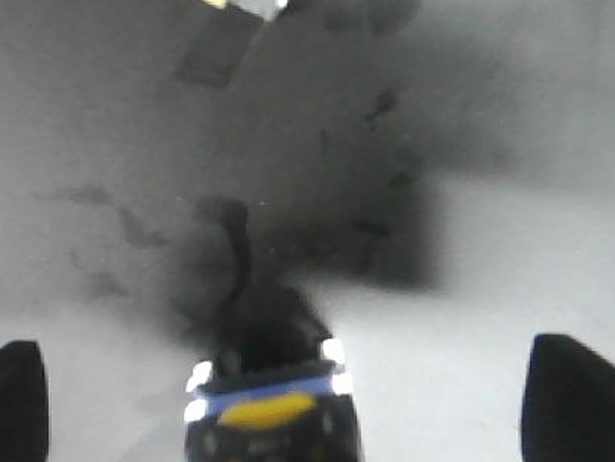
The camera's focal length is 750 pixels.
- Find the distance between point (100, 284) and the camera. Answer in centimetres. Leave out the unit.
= 15.2
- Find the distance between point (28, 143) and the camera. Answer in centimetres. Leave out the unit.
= 14.4
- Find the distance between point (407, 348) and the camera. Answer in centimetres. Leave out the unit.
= 16.2
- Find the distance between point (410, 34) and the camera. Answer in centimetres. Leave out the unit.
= 14.8
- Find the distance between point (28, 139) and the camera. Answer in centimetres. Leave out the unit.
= 14.4
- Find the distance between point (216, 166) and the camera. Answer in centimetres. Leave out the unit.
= 14.9
